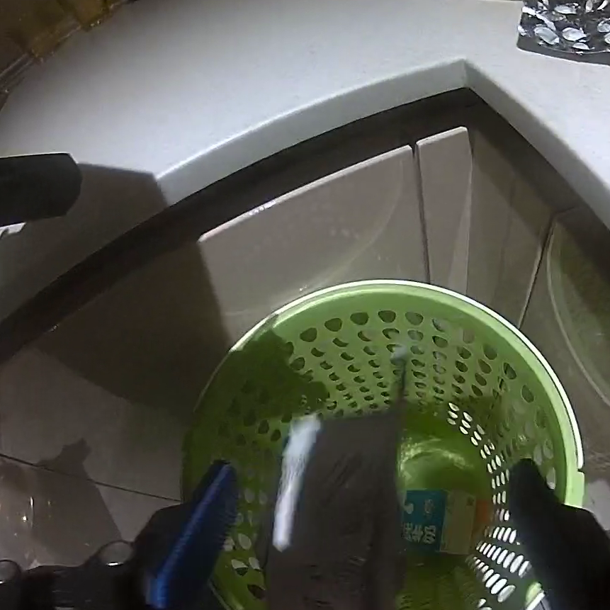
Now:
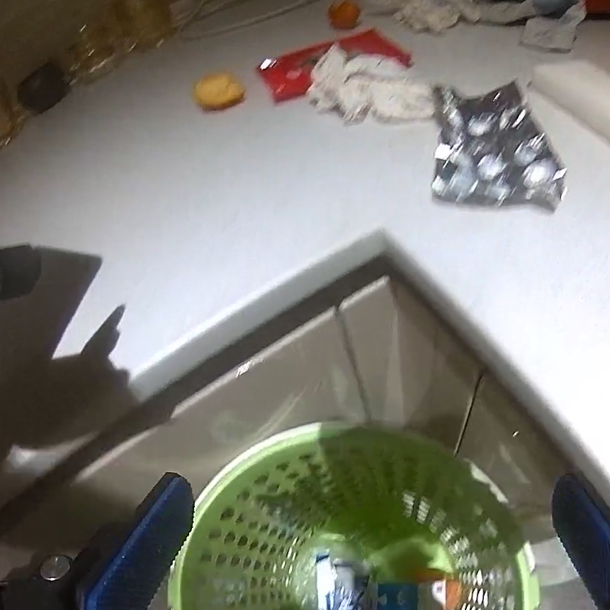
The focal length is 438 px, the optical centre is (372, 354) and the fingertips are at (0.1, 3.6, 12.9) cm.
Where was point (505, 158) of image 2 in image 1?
[587, 30]
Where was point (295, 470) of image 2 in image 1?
[343, 337]
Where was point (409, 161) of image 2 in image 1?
[496, 22]
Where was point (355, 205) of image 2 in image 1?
[440, 44]
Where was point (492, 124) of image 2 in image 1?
[577, 9]
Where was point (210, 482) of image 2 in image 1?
[255, 328]
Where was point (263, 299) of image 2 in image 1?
[340, 102]
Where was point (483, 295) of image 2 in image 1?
[559, 113]
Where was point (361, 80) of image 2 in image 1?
out of view
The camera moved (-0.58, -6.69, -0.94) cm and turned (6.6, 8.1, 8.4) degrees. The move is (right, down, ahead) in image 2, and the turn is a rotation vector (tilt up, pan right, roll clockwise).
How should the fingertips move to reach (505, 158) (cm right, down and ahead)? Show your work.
Match in image 1: (587, 30)
Lens distortion: too large to triangulate
Estimated depth ~ 20.7 cm
Right of the camera ~ 7.0 cm
Down from the camera ~ -10.3 cm
Offset = (right, down, depth) - fingertips = (7.0, -10.3, 20.7) - (0.1, 3.6, 12.9) = (6.9, -13.9, 7.8) cm
Would the fingertips close on that exact spot? no
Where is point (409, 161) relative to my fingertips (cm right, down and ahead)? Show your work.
Match in image 1: (496, 22)
Lens distortion: too large to triangulate
Estimated depth ~ 22.9 cm
Right of the camera ~ 2.1 cm
Down from the camera ~ -10.9 cm
Offset = (right, down, depth) - fingertips = (2.1, -10.9, 22.9) - (0.1, 3.6, 12.9) = (2.0, -14.5, 10.0) cm
Would the fingertips close on that exact spot? no
